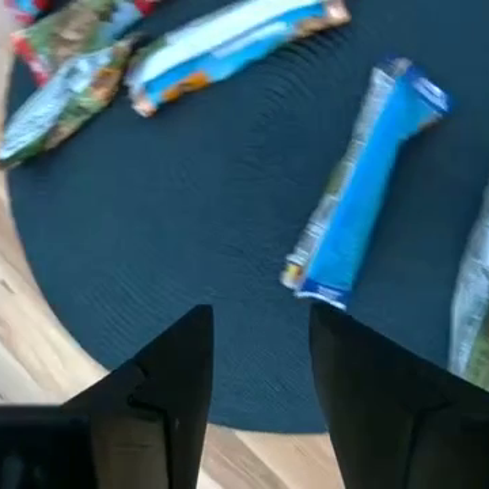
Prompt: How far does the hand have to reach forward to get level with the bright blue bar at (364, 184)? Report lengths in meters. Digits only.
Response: 0.140

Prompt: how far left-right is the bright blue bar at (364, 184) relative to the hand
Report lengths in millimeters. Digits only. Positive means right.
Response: +65

